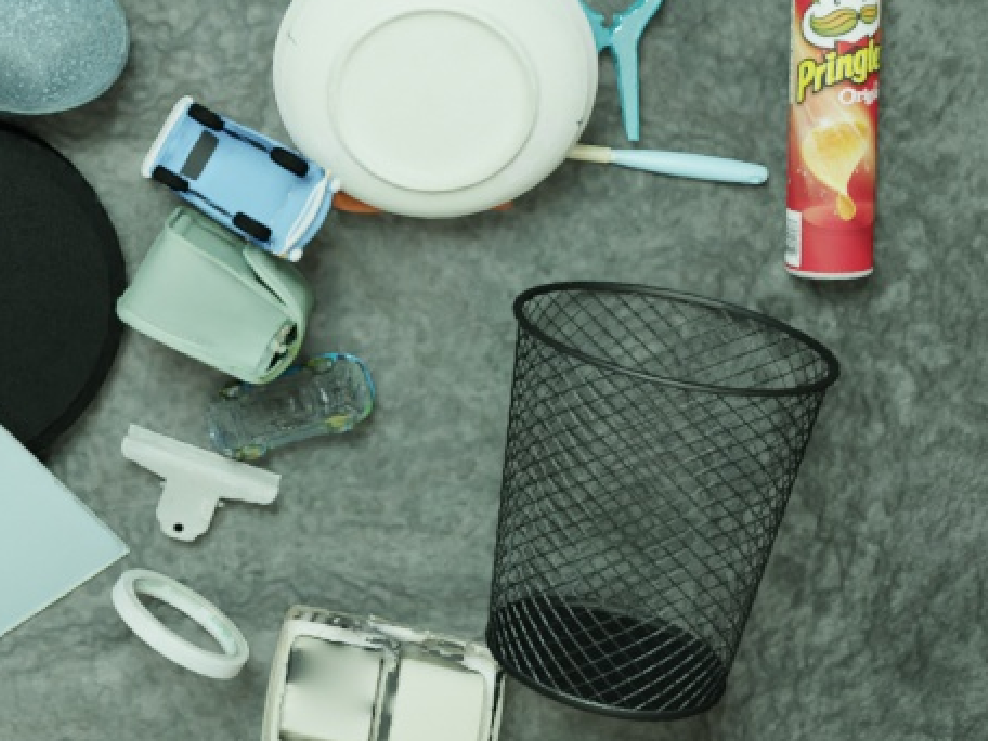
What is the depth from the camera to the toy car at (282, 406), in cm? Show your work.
Edge pixels: (208, 432), (374, 380)
True size parallel to the image plane ≈ 10.7 cm
Apparent size = sqrt((374 - 208)^2 + (432 - 380)^2) = 174 px
Focal length ≈ 1990 px
Depth = focal length * true size / apparent size = 1990 * 10.7 / 174 = 122.4 cm
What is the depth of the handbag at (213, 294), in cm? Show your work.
Edge pixels: (138, 263), (303, 351)
True size parallel to the image plane ≈ 11.0 cm
Apparent size = sqrt((303 - 138)^2 + (351 - 263)^2) = 187 px
Depth = focal length * true size / apparent size = 1990 * 11.0 / 187 = 117.1 cm
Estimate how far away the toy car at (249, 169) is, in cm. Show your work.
Edge pixels: (159, 132), (322, 224)
True size parallel to the image plane ≈ 10.9 cm
Apparent size = sqrt((322 - 159)^2 + (224 - 132)^2) = 187 px
Depth = focal length * true size / apparent size = 1990 * 10.9 / 187 = 116.0 cm
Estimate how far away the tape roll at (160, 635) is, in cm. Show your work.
Edge pixels: (115, 581), (244, 666)
True size parallel to the image plane ≈ 9.5 cm
Apparent size = sqrt((244 - 115)^2 + (666 - 581)^2) = 154 px
Depth = focal length * true size / apparent size = 1990 * 9.5 / 154 = 122.8 cm
